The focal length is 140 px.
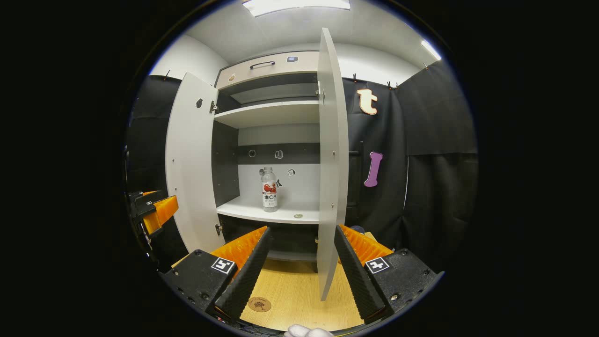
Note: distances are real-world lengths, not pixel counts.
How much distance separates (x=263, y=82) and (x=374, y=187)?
3.572ft

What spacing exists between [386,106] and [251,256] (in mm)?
1373

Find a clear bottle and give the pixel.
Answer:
[269, 190]

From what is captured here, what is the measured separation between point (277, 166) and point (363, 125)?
2.446 ft

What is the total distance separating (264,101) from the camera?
0.713 metres

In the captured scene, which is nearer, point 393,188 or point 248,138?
point 248,138

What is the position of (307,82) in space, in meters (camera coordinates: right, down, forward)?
(0.034, -0.512, 0.498)

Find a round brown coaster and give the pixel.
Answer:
(259, 304)

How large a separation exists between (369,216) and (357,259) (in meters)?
1.141

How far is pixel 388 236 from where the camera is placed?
1.040 metres

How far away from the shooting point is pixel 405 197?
3.169 ft

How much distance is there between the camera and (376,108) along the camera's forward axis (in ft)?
2.914

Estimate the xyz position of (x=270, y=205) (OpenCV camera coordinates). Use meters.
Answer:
(-0.115, 0.114, 0.544)

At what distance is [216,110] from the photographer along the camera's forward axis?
47.4cm

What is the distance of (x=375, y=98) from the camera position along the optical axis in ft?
2.835

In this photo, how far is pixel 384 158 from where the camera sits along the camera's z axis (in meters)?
0.955

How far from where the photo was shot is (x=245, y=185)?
0.758 meters

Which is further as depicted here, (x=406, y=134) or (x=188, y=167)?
(x=406, y=134)

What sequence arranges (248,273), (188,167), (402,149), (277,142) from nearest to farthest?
(248,273) < (188,167) < (277,142) < (402,149)
